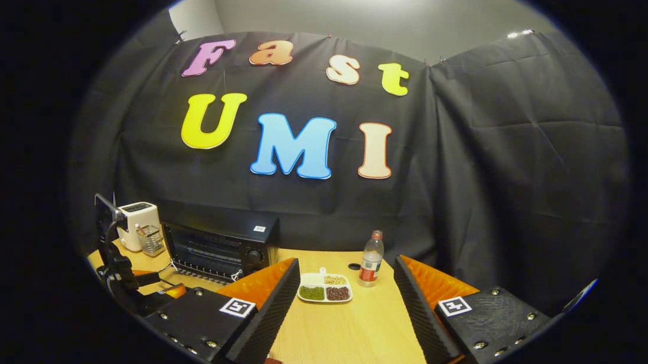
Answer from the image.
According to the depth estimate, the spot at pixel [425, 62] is 94.7 centimeters from the camera.
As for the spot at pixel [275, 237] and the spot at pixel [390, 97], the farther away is the spot at pixel [390, 97].
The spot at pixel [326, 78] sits 79.4 centimeters from the camera.
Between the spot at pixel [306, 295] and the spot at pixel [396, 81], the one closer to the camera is the spot at pixel [306, 295].
